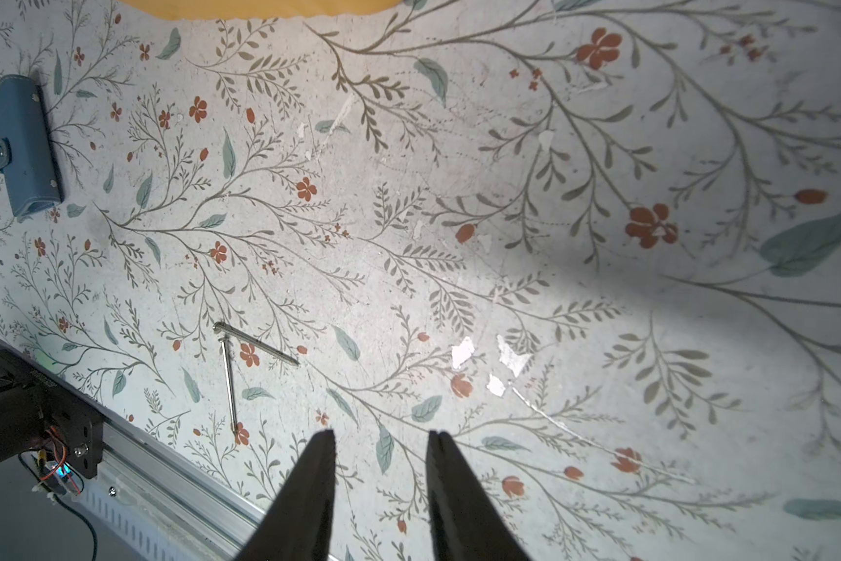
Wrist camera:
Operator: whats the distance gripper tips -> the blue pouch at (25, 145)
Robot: 0.406m
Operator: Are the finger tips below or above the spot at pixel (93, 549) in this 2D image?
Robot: above
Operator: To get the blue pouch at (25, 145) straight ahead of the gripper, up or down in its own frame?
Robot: up
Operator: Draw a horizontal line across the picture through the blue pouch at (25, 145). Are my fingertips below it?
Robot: yes
